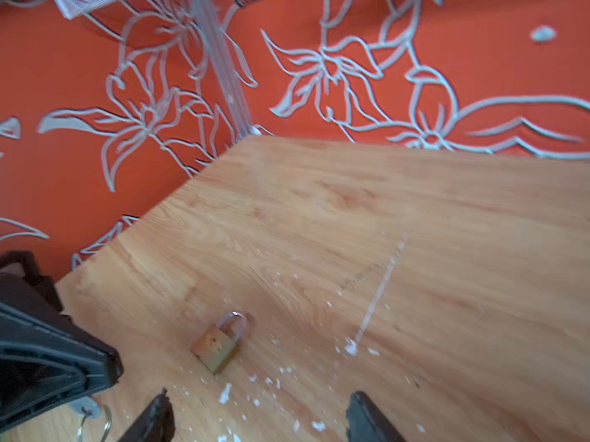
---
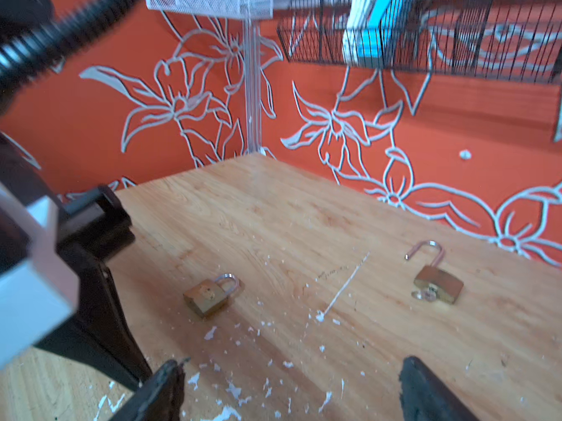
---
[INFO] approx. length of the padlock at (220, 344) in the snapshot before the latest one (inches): 3.0
